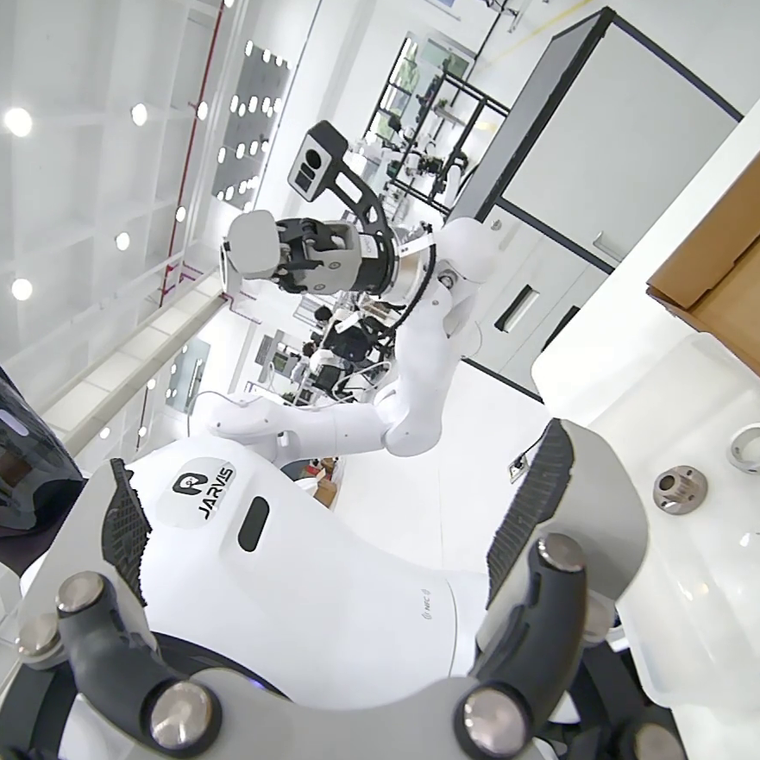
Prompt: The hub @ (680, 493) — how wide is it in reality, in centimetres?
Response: Around 5.5 centimetres, I'd say.

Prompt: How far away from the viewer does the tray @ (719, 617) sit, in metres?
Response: Roughly 0.350 metres from the viewpoint.

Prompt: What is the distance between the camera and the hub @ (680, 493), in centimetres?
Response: 42.1 centimetres from the camera.

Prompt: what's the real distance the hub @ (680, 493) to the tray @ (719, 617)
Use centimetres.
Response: ~12.7 centimetres

